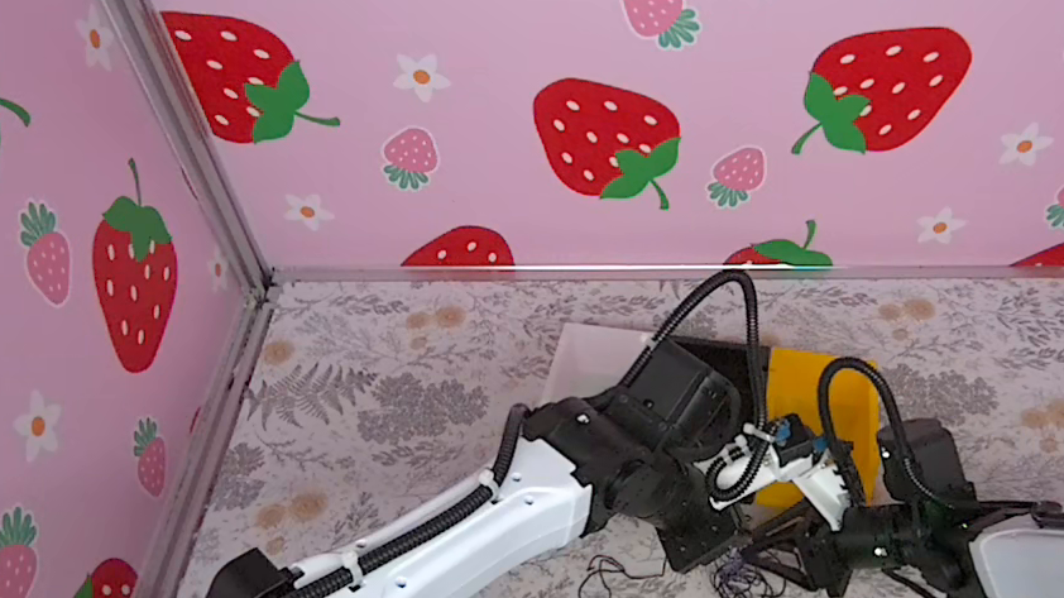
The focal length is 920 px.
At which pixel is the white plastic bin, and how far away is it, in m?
(586, 358), 1.094 m
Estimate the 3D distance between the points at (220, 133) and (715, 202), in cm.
60.9
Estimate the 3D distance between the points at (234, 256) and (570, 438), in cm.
80.5
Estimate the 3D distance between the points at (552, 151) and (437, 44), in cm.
18.8
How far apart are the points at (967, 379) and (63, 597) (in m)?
1.000
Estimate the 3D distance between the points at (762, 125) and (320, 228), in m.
0.589
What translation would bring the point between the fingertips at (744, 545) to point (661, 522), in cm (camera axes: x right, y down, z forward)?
-8.5, -5.7, -19.8
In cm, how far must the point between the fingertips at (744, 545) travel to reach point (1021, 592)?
29.4
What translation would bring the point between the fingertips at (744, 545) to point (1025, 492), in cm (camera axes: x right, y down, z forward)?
32.2, -3.6, 11.4
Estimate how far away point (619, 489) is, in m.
0.599
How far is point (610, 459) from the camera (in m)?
0.593
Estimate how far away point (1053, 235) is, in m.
1.229
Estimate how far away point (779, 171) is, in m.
1.153
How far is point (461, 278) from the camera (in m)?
1.243
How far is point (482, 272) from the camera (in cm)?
126.7
